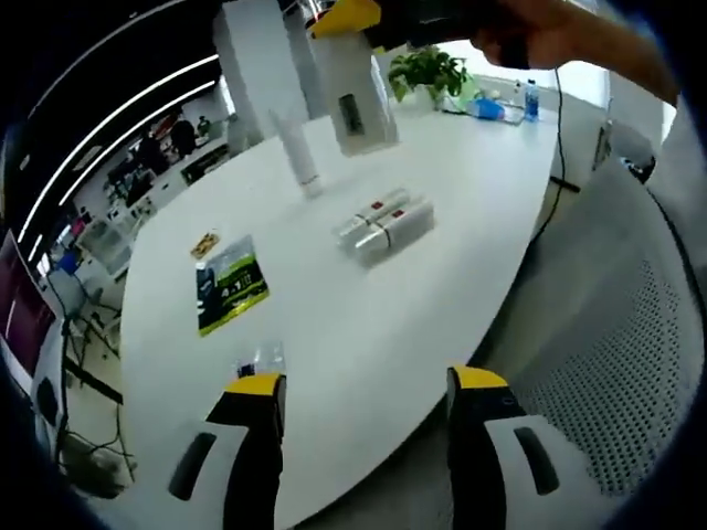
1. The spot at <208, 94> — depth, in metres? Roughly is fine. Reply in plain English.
From where the picture was taken, the spot at <208, 94> is about 3.28m away.
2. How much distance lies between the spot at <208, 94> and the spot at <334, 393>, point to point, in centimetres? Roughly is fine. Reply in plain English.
The spot at <208, 94> and the spot at <334, 393> are 588cm apart.
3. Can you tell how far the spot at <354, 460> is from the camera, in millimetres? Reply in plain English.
The z-distance from the camera to the spot at <354, 460> is 135mm.
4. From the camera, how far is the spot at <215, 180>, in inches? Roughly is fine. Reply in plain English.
Measured from the camera, the spot at <215, 180> is 29in away.
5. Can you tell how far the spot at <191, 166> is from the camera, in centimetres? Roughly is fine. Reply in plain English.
The depth of the spot at <191, 166> is 179cm.
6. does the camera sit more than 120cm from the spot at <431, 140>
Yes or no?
no
